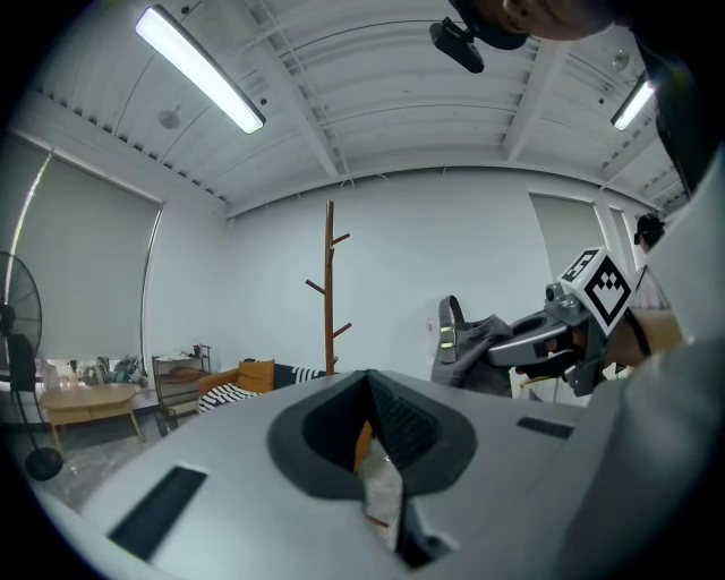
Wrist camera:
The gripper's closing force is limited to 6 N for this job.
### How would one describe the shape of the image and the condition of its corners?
The image shows strong fisheye distortion, and its corners are darkened.

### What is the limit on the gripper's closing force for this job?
6 N

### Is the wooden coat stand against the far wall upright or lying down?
Upright

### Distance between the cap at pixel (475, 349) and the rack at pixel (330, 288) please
56 centimetres

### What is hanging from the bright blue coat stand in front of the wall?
The stand is brown, not blue, and nothing hangs from it.

